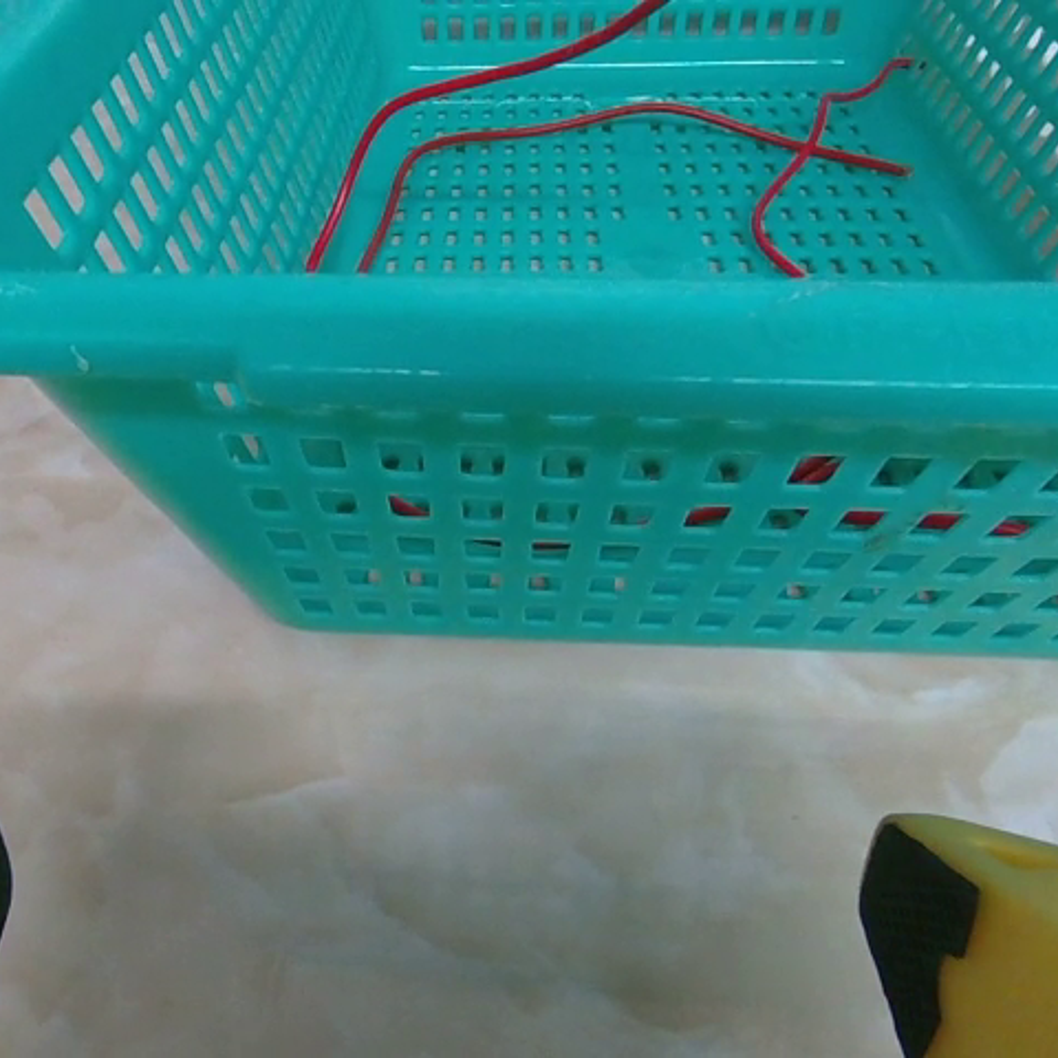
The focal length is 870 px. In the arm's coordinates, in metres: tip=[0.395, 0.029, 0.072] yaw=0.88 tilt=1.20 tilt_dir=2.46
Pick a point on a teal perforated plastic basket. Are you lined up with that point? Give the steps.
Teal perforated plastic basket: pixel (505, 331)
Going straight down, the gripper lands at: (435, 1005)
Offset right in the picture ≈ 0.008 m
Offset up in the picture ≈ 0.028 m
Picture right, in the arm's axes = (cos(yaw), sin(yaw)) = (cos(0.88), sin(0.88)) = (0.637, 0.771)
Picture up, in the arm's axes = (-sin(yaw), cos(yaw)) = (-0.771, 0.637)
Move = offset right × picture right + offset up × picture up = 0.008 × (0.637, 0.771) + 0.028 × (-0.771, 0.637) = (-0.016, 0.024) m
Goal = tip + move = (0.395, 0.029) + (-0.016, 0.024) = (0.379, 0.053) m
Distance to move = √((-0.016)² + 0.024²) = 0.029 m
Lined up (within 0.02 m)? 0.029 ≥ 0.02, so no
